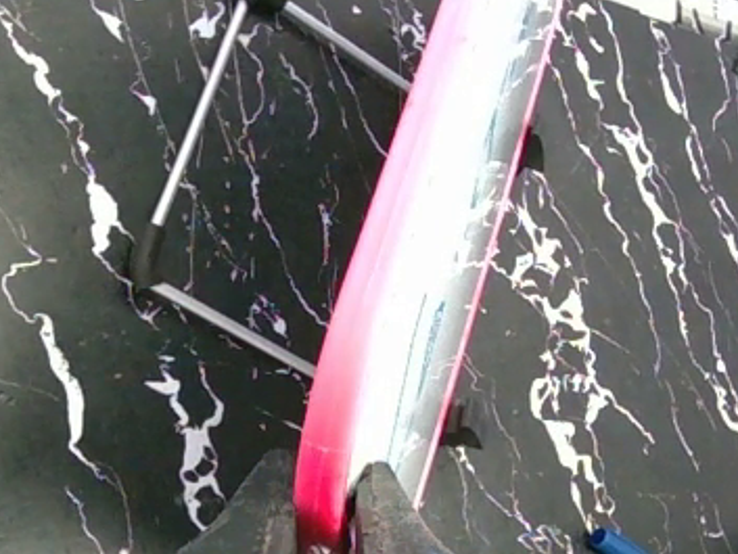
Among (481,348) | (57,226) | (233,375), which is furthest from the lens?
(481,348)

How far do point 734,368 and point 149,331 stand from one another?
363 mm

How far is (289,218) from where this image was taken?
394 millimetres

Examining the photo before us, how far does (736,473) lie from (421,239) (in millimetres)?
468

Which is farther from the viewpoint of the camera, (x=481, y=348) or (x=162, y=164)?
(x=481, y=348)

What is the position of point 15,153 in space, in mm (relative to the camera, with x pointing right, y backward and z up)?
(-131, -334, 45)

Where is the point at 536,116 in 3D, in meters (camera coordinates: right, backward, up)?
(0.088, -0.494, 0.084)

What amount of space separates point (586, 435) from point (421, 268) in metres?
0.365

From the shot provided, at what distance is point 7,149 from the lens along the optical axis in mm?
332

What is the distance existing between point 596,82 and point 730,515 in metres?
0.259

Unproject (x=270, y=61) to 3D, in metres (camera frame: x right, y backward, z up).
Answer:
(-0.044, -0.408, 0.094)

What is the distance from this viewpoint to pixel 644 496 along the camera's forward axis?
478mm

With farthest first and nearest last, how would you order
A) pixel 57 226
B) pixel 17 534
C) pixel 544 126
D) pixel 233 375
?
pixel 544 126 → pixel 233 375 → pixel 57 226 → pixel 17 534

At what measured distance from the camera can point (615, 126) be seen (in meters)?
0.530

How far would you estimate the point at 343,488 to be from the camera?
0.113 metres

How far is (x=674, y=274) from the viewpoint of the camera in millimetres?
531

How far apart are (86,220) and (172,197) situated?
37 mm

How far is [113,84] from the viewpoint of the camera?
36.2 centimetres

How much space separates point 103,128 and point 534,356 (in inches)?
9.14

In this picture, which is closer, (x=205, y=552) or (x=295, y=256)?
(x=205, y=552)

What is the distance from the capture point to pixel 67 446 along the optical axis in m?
0.318

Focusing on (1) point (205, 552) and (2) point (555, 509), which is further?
(2) point (555, 509)

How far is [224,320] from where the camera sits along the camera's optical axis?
0.362m
